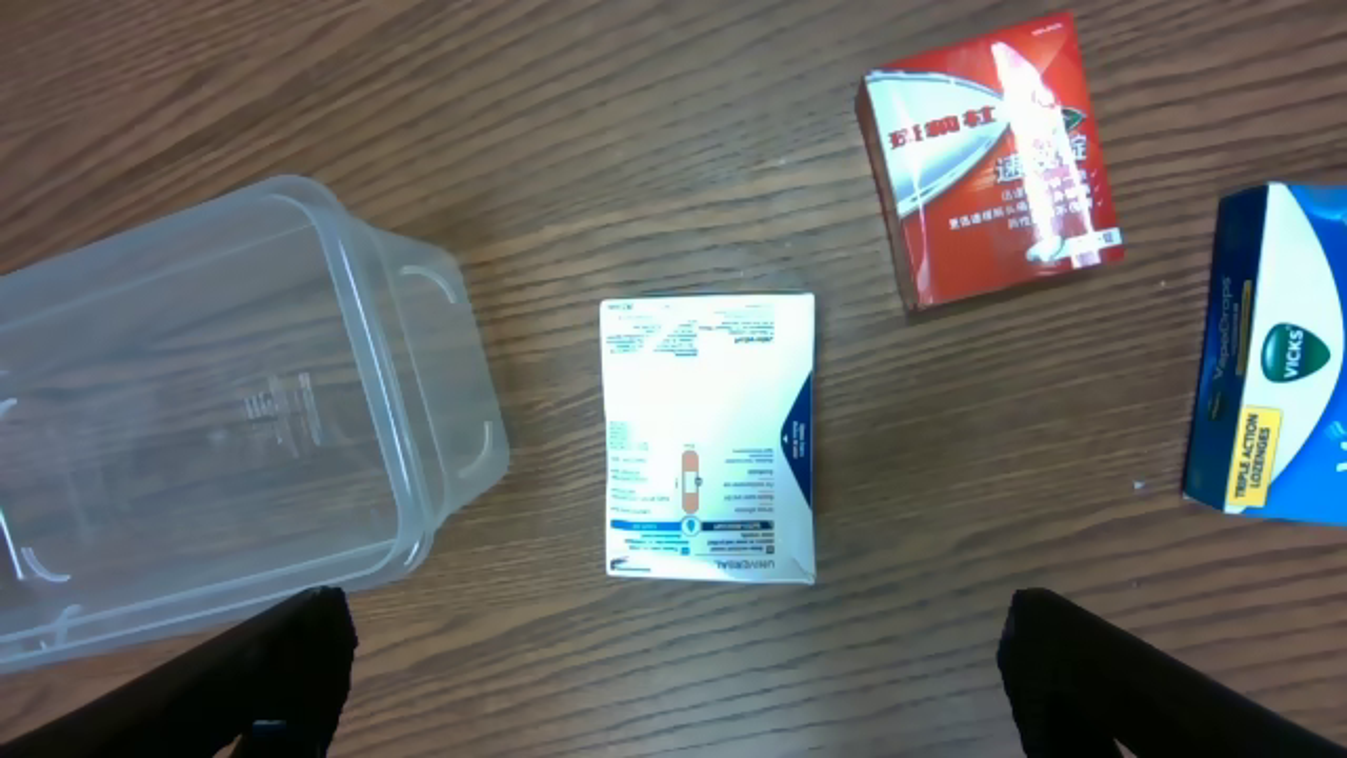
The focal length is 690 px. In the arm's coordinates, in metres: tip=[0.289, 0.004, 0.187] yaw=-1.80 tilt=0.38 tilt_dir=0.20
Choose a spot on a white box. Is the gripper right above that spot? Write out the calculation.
White box: at (708, 439)
Spot straight below the gripper: (741, 433)
Error right in the image ≈ -0.012 m
Error up in the image ≈ -0.002 m
Image right, in the arm's axes = (cos(yaw), sin(yaw)) = (cos(-1.80), sin(-1.80)) = (-0.227, -0.974)
Image up, in the arm's axes = (-sin(yaw), cos(yaw)) = (0.974, -0.227)
Move = error right · image right + error up · image up = -0.012 · (-0.227, -0.974) + (-0.002) · (0.974, -0.227) = (0.001, 0.012) m
Goal = tip + move = (0.289, 0.004) + (0.001, 0.012) = (0.290, 0.016) m
Length of the move = √(0.001² + 0.012²) = 0.012 m
Lined up (within 0.02 m)? 0.012 < 0.02, so yes
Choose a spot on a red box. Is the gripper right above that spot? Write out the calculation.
Red box: at (990, 156)
Spot straight below the gripper: (741, 433)
Error right in the image ≈ 0.086 m
Error up in the image ≈ 0.100 m
Image right, in the arm's axes = (cos(yaw), sin(yaw)) = (cos(-1.80), sin(-1.80)) = (-0.227, -0.974)
Image up, in the arm's axes = (-sin(yaw), cos(yaw)) = (0.974, -0.227)
Move = error right · image right + error up · image up = 0.086 · (-0.227, -0.974) + 0.100 · (0.974, -0.227) = (0.078, -0.106) m
Goal = tip + move = (0.289, 0.004) + (0.078, -0.106) = (0.367, -0.102) m
Length of the move = √(0.078² + (-0.106)²) = 0.132 m
Lined up (within 0.02 m)? 0.132 ≥ 0.02, so no
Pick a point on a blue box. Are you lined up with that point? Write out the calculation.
Blue box: at (1274, 346)
Spot straight below the gripper: (741, 433)
Error right in the image ≈ 0.178 m
Error up in the image ≈ 0.035 m
Image right, in the arm's axes = (cos(yaw), sin(yaw)) = (cos(-1.80), sin(-1.80)) = (-0.227, -0.974)
Image up, in the arm's axes = (-sin(yaw), cos(yaw)) = (0.974, -0.227)
Move = error right · image right + error up · image up = 0.178 · (-0.227, -0.974) + 0.035 · (0.974, -0.227) = (-0.006, -0.181) m
Goal = tip + move = (0.289, 0.004) + (-0.006, -0.181) = (0.283, -0.177) m
Length of the move = √((-0.006)² + (-0.181)²) = 0.181 m
Lined up (within 0.02 m)? 0.181 ≥ 0.02, so no
